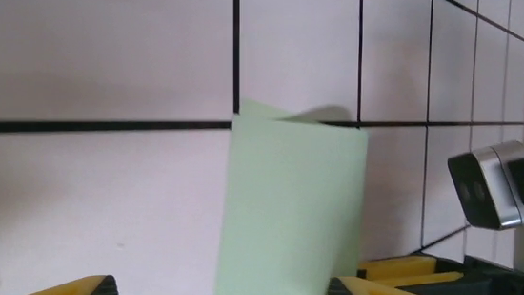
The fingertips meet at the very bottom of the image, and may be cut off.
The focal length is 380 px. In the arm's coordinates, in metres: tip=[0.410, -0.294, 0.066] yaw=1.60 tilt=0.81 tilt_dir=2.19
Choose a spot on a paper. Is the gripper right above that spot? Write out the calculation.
Paper: pixel (293, 199)
Spot straight below the gripper: (122, 246)
Gap right in the image ~ 0.094 m
Gap up in the image ~ 0.007 m
Image right, in the arm's axes = (cos(yaw), sin(yaw)) = (cos(1.60), sin(1.60)) = (-0.029, 1.000)
Image up, in the arm's axes = (-sin(yaw), cos(yaw)) = (-1.000, -0.029)
Move = gap right * image right + gap up * image up = 0.094 * (-0.029, 1.000) + 0.007 * (-1.000, -0.029) = (-0.010, 0.094) m
New position = tip + move = (0.410, -0.294) + (-0.010, 0.094) = (0.400, -0.200) m
Distance to move = sqrt((-0.010)**2 + 0.094**2) = 0.095 m
Lined up (within 0.02 m)? 0.095 >= 0.02, so no
